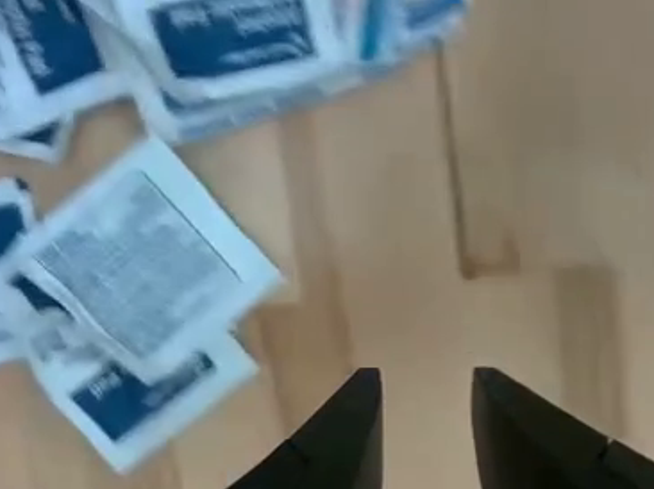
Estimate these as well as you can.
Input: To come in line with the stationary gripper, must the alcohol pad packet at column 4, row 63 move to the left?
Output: nope
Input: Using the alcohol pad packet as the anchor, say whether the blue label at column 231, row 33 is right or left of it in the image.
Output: right
